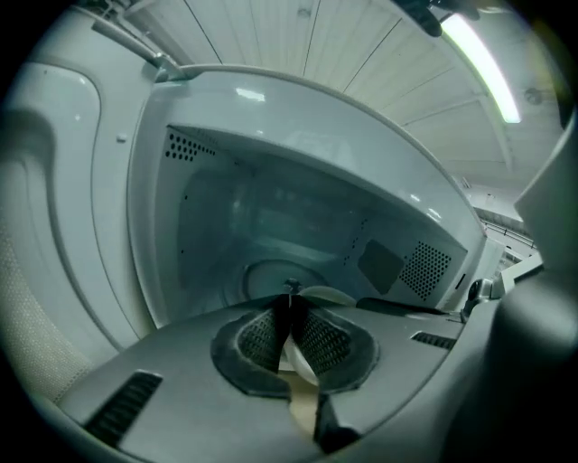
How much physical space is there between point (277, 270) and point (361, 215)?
9.87 inches

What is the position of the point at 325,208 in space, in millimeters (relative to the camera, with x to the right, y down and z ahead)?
(89, -54, 332)

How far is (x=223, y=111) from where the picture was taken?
4.9 cm

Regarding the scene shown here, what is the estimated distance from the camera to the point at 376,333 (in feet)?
0.159

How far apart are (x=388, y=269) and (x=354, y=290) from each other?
9.3 cm

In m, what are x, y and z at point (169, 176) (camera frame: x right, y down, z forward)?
(-0.075, -0.033, 0.066)

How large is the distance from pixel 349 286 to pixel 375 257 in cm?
8.8

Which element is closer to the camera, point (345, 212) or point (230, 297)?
point (230, 297)

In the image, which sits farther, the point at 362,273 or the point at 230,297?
the point at 362,273

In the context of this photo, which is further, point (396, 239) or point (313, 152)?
point (396, 239)

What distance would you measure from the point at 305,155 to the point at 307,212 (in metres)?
0.277

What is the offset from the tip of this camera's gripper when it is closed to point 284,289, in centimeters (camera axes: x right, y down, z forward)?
(-1.8, 4.8, 11.0)

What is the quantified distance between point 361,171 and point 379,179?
0.012 m

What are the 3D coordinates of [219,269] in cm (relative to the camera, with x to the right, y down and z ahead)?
(-11.5, 6.3, 20.2)

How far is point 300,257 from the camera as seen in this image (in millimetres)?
350

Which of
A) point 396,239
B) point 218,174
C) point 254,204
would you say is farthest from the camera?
point 254,204

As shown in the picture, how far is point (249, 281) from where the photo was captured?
0.689 ft

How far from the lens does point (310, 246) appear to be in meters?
0.368

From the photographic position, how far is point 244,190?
28.2cm

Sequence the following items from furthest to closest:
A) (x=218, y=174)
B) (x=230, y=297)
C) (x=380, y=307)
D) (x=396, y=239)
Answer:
1. (x=396, y=239)
2. (x=230, y=297)
3. (x=218, y=174)
4. (x=380, y=307)

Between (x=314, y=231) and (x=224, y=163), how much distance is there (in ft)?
0.878

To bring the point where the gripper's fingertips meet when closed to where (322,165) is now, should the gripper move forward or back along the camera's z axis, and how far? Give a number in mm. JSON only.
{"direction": "back", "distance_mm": 44}

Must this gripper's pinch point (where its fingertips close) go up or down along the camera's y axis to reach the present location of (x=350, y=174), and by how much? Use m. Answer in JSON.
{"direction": "up", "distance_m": 0.082}

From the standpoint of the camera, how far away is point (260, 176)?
29.5cm

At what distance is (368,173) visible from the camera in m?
0.060

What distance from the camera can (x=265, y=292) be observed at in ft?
0.659

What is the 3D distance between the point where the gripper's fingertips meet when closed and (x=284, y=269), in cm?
17.0
